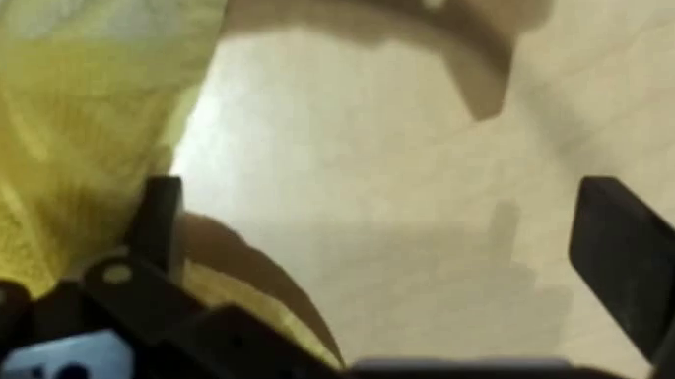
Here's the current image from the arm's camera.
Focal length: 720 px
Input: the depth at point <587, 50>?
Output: 0.195 m
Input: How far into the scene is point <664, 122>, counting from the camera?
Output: 0.216 m
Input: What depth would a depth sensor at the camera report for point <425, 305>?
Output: 0.219 m
